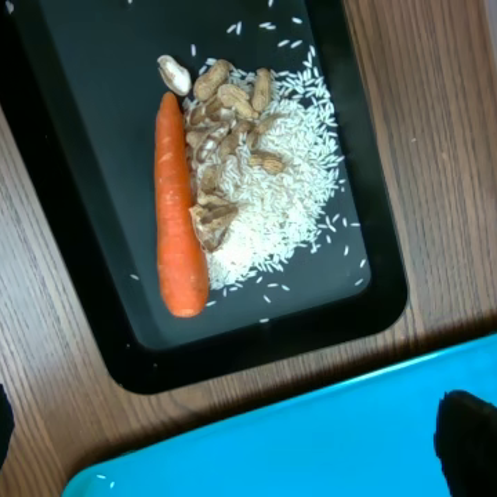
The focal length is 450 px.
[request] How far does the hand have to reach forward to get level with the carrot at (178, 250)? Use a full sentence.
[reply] Projected onto the approach axis, the distance from the fingertips to the carrot at (178, 250) comes to 6.7 in.
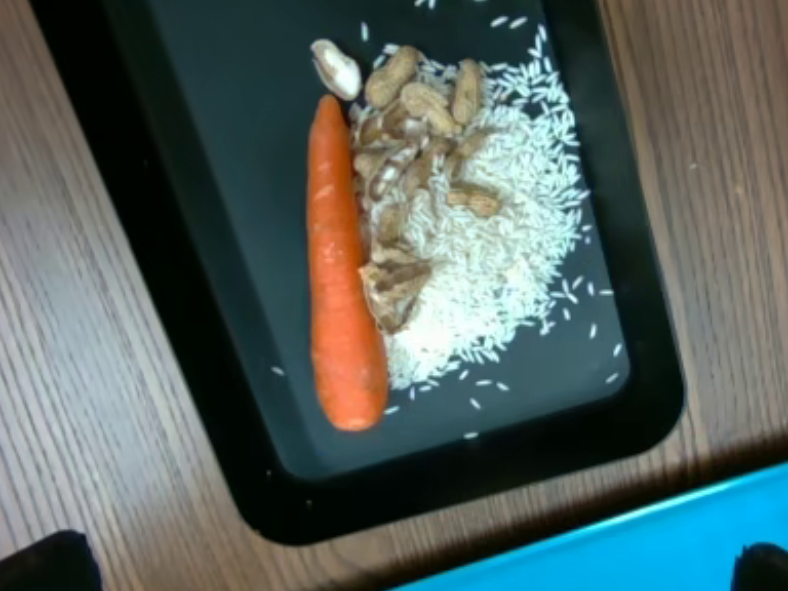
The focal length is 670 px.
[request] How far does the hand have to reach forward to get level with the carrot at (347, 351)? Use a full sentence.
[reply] Projected onto the approach axis, the distance from the fingertips to the carrot at (347, 351) comes to 6.6 in.
